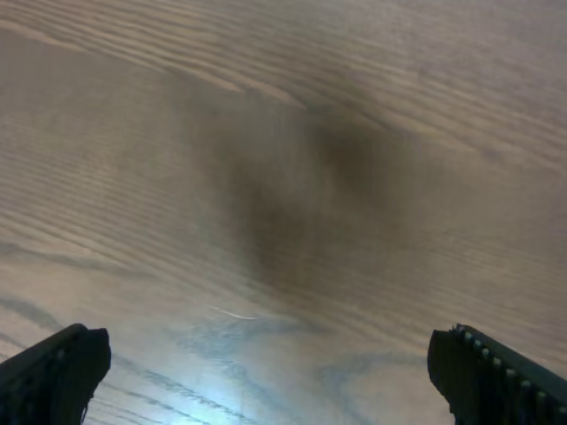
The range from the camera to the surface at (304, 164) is 0.34 metres.
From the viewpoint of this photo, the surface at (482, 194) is 0.34 metres away.
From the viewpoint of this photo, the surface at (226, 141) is 0.34 metres away.
